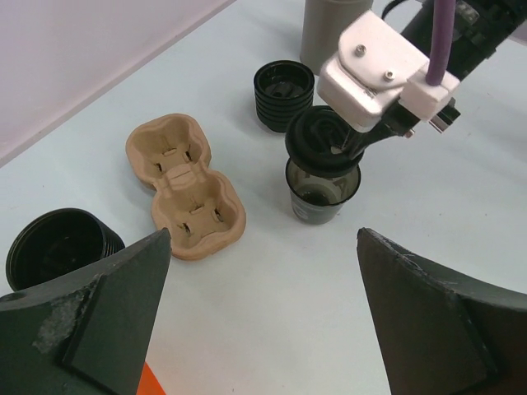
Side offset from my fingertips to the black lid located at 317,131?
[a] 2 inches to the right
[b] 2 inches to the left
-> [a]
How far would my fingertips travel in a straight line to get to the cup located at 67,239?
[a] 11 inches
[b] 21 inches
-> [a]
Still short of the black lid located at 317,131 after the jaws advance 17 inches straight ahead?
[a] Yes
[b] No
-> [b]
